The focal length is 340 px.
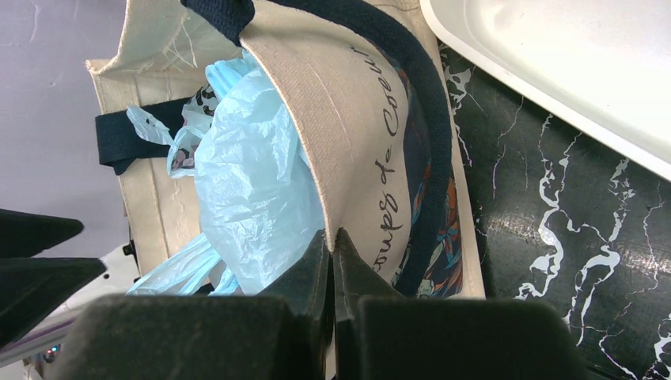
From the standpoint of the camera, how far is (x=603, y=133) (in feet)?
0.728

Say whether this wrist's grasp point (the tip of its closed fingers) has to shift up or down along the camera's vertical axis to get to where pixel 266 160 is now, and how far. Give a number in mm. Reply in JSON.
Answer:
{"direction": "up", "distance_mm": 32}

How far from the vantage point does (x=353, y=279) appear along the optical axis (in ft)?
0.297

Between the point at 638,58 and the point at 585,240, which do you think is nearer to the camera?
the point at 638,58

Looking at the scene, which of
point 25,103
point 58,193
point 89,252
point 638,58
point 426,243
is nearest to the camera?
point 426,243

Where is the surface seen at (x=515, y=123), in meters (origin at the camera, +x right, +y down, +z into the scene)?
(0.170, -0.067, 0.323)

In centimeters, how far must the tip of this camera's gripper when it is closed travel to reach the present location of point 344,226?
1.7

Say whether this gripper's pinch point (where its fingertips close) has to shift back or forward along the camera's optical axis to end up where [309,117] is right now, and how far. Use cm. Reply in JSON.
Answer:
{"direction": "back", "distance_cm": 2.8}

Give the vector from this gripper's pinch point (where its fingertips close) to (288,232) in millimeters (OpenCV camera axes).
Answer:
(-13, 0, 3)

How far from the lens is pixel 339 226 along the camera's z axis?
13.5cm

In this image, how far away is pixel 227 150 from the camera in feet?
0.496

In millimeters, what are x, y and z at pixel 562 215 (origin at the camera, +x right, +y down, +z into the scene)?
(207, 20, 311)

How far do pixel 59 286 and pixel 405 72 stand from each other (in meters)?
0.290

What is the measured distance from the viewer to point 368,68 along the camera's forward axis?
15.2cm

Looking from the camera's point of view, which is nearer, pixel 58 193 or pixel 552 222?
pixel 552 222

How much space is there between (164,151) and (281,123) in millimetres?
181

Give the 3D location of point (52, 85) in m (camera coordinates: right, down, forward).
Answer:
(-0.499, -0.189, 0.597)

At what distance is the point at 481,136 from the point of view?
0.340 metres

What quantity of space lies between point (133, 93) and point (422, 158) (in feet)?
0.746

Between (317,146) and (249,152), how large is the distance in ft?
0.138

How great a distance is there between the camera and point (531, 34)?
0.304 meters

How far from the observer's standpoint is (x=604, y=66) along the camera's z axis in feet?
0.913

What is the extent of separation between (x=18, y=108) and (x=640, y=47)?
82.6 cm

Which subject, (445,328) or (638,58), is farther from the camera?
(638,58)

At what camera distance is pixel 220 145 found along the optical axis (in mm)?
152

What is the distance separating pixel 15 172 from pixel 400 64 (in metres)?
0.716

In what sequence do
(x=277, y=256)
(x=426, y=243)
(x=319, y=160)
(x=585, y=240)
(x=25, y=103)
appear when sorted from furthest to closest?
(x=25, y=103), (x=585, y=240), (x=426, y=243), (x=277, y=256), (x=319, y=160)
